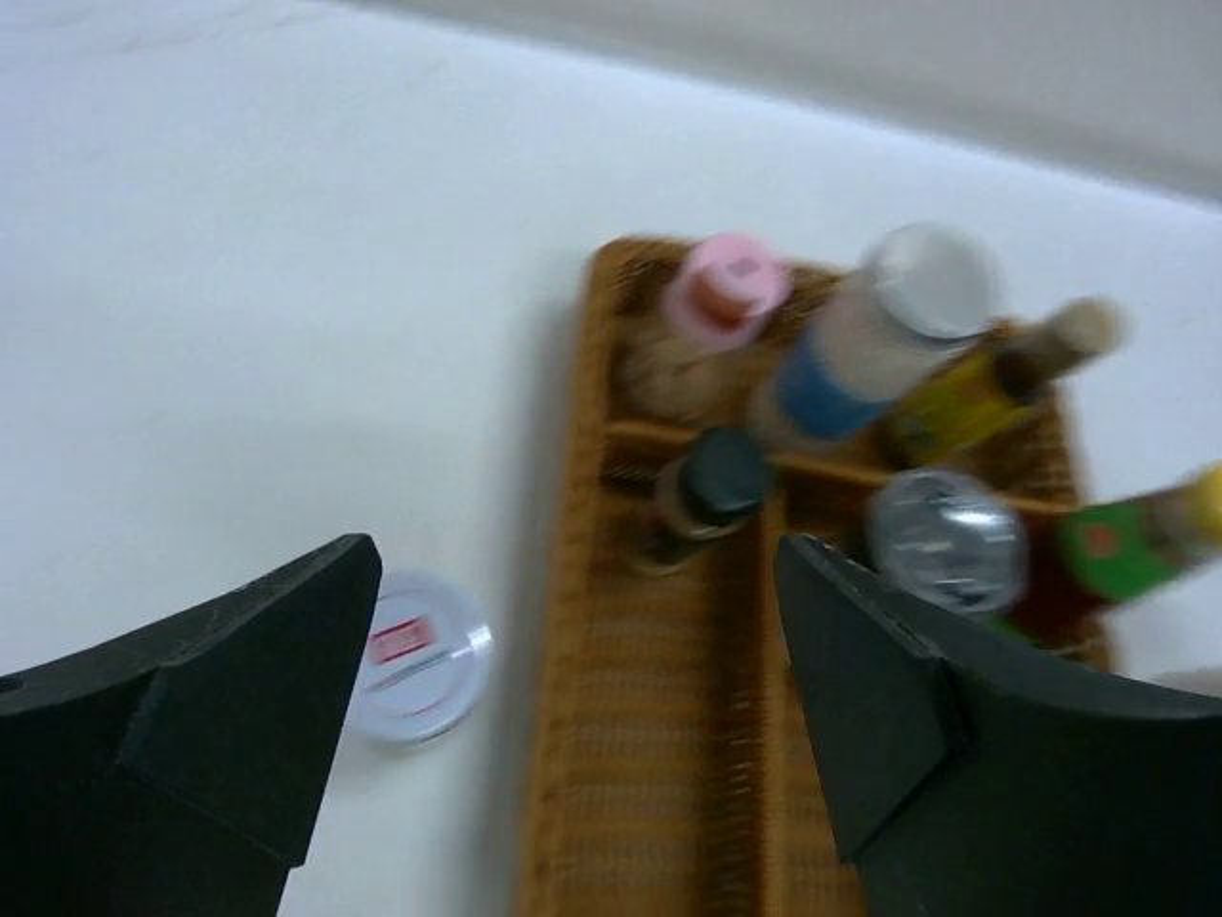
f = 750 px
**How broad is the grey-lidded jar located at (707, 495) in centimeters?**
3.8 cm

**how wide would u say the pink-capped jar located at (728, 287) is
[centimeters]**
4.4 cm

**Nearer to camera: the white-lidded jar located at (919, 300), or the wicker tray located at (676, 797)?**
The white-lidded jar

